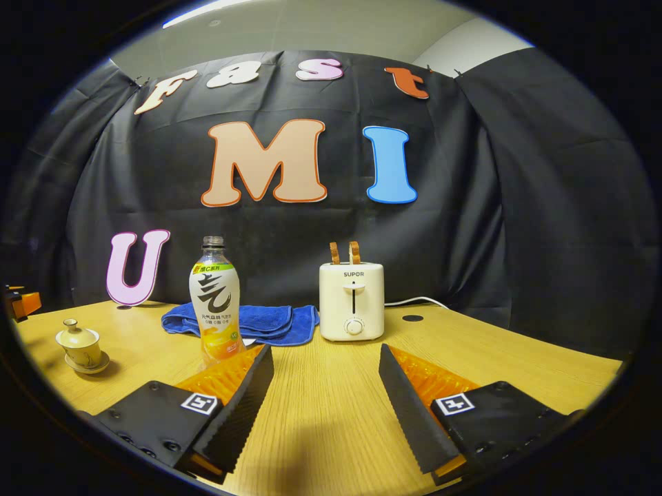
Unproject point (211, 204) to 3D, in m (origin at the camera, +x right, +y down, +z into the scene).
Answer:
(-0.373, -0.155, 0.613)

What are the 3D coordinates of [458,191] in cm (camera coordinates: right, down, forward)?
(47.7, -24.5, 71.5)

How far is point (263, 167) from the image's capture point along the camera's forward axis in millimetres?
633

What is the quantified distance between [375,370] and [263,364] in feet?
0.79

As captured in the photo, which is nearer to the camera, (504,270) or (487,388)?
(487,388)

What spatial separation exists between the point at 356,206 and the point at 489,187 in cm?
55.0

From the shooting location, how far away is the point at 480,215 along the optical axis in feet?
2.22

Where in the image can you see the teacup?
[79, 348]

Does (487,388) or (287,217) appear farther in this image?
(287,217)

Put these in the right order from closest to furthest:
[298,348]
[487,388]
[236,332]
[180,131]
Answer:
[487,388] < [236,332] < [298,348] < [180,131]

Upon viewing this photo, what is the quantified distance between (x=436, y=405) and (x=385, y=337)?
15.99 inches

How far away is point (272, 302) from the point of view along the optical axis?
0.69 m

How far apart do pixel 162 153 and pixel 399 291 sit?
3.511ft

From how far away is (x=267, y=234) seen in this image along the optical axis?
671 mm

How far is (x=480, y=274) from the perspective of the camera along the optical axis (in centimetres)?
67.0

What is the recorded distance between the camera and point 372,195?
70.2 cm

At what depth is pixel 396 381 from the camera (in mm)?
102

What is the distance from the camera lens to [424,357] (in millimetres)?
316
